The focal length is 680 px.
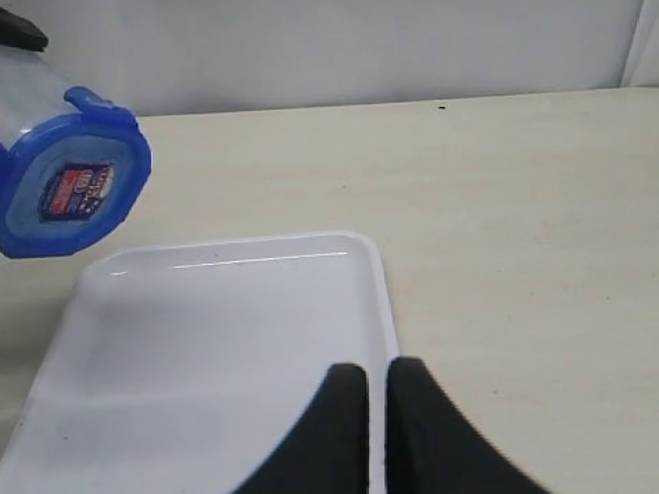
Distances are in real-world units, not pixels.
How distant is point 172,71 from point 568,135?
37.5 cm

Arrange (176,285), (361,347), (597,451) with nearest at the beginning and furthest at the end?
(597,451)
(361,347)
(176,285)

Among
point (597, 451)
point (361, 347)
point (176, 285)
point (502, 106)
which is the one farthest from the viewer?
point (502, 106)

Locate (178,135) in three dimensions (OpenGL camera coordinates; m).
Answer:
(-0.142, 0.105, -0.649)

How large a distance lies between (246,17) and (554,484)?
492 millimetres

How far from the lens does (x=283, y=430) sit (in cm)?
34.3

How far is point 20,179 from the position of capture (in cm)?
25.1

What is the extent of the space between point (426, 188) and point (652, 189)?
17.1 cm

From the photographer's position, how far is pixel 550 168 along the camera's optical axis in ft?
1.823

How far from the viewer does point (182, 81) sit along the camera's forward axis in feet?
2.218

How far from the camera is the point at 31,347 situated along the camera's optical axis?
1.333ft

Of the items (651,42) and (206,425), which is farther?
(651,42)

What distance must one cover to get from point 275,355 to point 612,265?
22.7 centimetres

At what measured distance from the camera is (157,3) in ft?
2.059

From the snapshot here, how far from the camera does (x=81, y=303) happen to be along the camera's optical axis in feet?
1.410

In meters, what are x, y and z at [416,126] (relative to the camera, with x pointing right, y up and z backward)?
(0.082, 0.112, -0.639)

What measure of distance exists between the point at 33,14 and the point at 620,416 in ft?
1.911

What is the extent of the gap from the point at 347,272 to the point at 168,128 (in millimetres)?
302

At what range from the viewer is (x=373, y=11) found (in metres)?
0.637

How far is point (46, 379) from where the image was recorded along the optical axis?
370mm

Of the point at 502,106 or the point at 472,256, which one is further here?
the point at 502,106

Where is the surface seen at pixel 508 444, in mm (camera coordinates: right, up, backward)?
(86, -95, -328)

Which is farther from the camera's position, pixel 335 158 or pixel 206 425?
pixel 335 158
